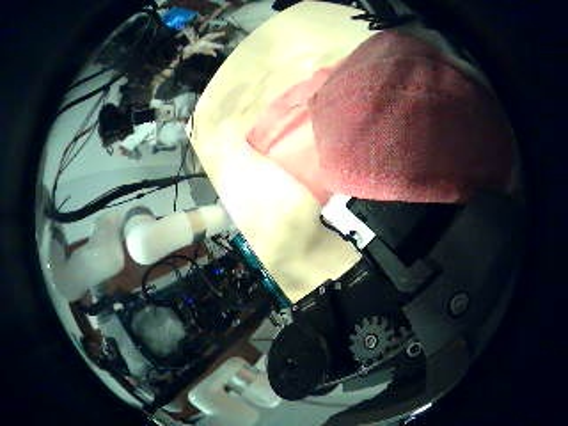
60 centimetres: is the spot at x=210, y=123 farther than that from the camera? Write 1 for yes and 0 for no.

0

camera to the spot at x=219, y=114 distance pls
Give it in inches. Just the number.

13.2

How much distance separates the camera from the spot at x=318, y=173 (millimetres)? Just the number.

214

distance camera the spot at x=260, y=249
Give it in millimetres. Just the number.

348

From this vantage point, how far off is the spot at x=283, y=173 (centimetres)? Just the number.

27.2

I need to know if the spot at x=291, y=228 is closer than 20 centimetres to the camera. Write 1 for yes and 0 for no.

0

